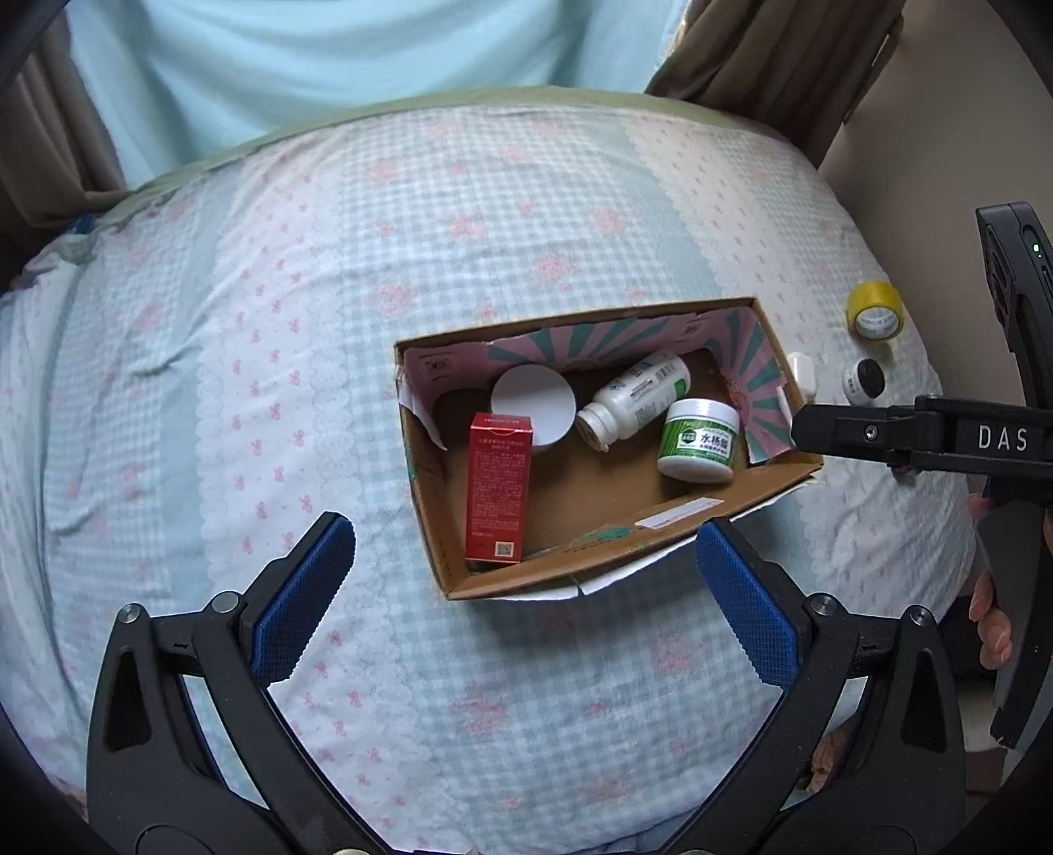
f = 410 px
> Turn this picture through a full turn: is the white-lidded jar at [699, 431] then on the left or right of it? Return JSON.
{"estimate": "right"}
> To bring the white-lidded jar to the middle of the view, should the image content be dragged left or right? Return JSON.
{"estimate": "left"}
